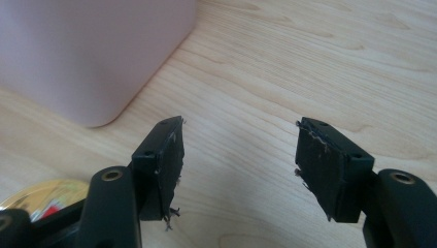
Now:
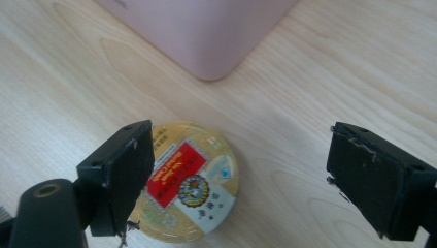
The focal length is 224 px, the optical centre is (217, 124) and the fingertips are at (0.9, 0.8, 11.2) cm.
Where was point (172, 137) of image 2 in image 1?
[36, 202]
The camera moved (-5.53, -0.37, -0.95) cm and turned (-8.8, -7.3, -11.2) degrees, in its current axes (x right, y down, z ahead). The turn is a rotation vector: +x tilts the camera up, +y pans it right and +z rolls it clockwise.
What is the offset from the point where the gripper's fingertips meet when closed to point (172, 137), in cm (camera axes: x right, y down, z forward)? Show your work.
Match in image 1: (36, 202)
Lens distortion: small
With the camera's turn undone = (36, 202) rotated by (8.8, 7.3, 11.2) degrees = (76, 131)
Parallax in x = 76 - 172 = -96 px
Pixels from centre = 76 - 217 = -141 px
Depth = (focal length × move right - pixels from centre × move ahead) / parallax = (224 × (-5.53) - (-141) × (-0.95)) / (-96) = (-1238.72 - 133.95) / (-96) = -1372.67 / (-96) = 14.3 cm
Right of the camera = (x - centre x) × depth / focal length = (172 - 217) × 14.3 / 224 = -2.9 cm
Down from the camera = (y - centre y) × depth / focal length = (137 - 124) × 14.3 / 224 = 0.8 cm
From the fingertips = (right, down, depth) - fingertips = (-2.9, 0.8, 14.3) - (0.9, 0.8, 11.2) = (-3.8, 0.0, 3.1) cm
Would closing now pinch that exact spot? no
